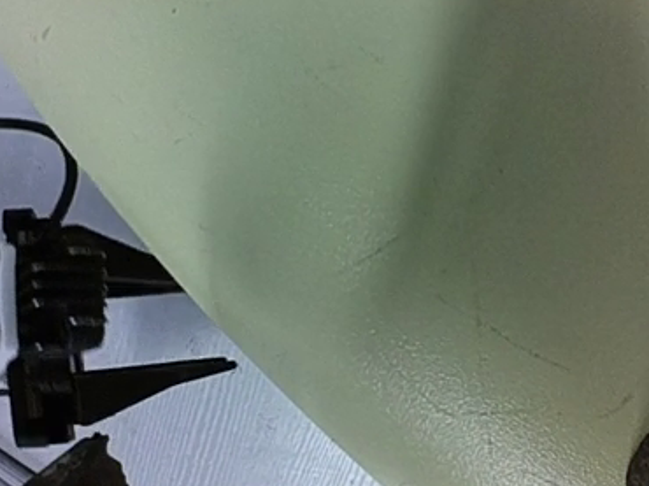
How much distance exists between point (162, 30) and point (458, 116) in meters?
0.066

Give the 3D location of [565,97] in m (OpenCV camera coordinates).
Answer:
(0.046, -0.027, 0.106)

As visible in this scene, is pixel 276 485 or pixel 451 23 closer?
pixel 451 23

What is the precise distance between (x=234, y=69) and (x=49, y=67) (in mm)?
53

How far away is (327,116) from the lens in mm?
117

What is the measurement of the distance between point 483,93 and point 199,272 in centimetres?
6.9

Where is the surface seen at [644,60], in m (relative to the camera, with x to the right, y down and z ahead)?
(0.062, -0.034, 0.101)

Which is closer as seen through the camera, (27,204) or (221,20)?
(221,20)

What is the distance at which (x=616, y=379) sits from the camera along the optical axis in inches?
3.83

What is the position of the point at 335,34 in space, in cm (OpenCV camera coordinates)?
(0.2, -4.2, 11.7)

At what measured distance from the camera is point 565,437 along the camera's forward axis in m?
0.100

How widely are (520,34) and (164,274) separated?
205mm

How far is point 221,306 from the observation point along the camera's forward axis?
0.125 m

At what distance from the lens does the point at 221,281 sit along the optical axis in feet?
0.404

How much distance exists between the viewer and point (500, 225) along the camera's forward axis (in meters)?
0.106

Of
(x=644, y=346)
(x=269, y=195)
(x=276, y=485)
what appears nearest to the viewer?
(x=644, y=346)

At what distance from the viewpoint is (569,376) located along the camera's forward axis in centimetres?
9.9

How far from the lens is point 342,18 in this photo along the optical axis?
11.7 centimetres

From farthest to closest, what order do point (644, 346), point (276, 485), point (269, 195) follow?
point (276, 485) → point (269, 195) → point (644, 346)

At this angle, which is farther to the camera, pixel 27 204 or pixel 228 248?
pixel 27 204

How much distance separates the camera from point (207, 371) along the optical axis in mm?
274

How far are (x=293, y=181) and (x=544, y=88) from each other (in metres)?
0.052
